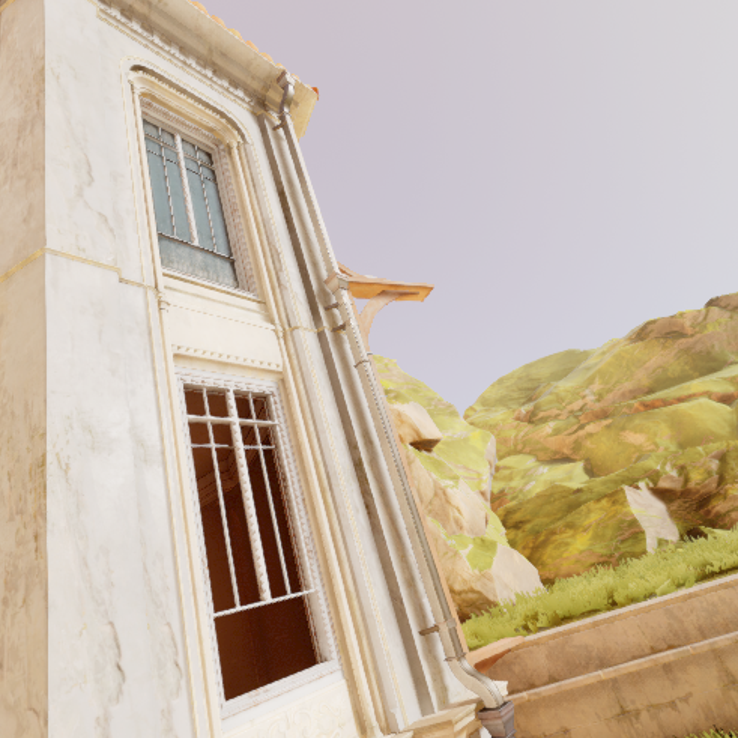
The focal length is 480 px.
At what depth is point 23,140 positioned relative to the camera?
4.25 metres

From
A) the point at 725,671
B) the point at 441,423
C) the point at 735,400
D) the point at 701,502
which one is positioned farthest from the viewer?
the point at 441,423

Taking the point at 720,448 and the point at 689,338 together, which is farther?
the point at 689,338

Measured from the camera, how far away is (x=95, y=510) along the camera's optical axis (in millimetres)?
2899

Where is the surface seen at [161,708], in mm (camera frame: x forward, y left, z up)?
(2699, 1188, -1950)

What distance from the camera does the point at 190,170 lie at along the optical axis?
6.21m

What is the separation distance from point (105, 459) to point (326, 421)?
7.24 ft

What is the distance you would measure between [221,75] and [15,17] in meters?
2.39

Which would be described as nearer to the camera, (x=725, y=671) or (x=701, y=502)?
(x=725, y=671)

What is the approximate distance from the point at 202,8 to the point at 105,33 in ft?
4.68

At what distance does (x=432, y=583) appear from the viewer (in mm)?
4308

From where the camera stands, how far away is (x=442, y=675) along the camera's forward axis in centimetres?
414

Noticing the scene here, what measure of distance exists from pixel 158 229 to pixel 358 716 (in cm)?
507

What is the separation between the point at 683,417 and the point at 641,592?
942 centimetres

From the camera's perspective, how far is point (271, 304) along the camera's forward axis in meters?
5.48

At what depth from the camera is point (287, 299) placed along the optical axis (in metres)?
5.55

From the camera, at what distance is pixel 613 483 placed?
10.9m

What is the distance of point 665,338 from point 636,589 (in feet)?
48.6

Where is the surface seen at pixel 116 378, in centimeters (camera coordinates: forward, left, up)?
(344, 180, -7)

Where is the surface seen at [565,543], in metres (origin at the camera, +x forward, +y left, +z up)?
(9.97, -4.13, -3.68)

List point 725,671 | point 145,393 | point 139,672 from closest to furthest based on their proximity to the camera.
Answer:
1. point 139,672
2. point 145,393
3. point 725,671

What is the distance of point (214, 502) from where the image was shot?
8604 mm

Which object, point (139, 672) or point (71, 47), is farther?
point (71, 47)
